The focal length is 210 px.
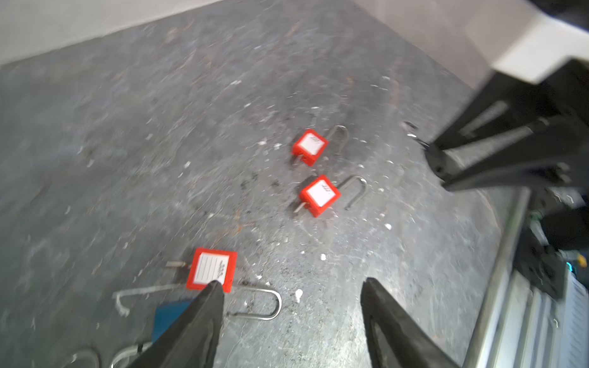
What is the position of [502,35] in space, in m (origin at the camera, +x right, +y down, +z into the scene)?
(0.087, -0.058, 0.086)

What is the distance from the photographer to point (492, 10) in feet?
0.291

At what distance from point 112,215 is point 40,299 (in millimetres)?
87

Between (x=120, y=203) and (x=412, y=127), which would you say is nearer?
(x=120, y=203)

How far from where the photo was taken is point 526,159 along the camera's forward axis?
129 mm

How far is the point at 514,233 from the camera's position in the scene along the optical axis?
0.360 m

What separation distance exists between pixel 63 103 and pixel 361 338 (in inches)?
19.16

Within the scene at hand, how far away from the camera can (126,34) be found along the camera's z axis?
36.6cm

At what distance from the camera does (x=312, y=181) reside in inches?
12.69

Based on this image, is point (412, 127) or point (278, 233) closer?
point (278, 233)

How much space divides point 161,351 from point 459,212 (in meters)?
0.426

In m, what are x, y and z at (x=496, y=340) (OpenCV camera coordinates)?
(0.261, 0.189, 0.287)

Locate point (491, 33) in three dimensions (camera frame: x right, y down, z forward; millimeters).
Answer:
(86, -61, 90)

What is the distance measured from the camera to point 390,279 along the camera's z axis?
0.944 ft

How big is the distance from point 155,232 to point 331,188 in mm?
227

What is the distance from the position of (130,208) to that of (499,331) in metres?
0.495

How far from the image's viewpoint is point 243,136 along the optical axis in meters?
0.330

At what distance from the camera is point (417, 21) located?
1.861 ft

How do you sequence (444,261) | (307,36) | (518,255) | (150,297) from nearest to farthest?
(150,297)
(444,261)
(518,255)
(307,36)

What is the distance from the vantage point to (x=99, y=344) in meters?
0.206

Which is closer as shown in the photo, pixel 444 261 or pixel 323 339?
pixel 323 339

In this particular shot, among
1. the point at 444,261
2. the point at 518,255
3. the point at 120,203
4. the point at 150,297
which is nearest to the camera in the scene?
the point at 150,297

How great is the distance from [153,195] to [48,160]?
13.3 cm
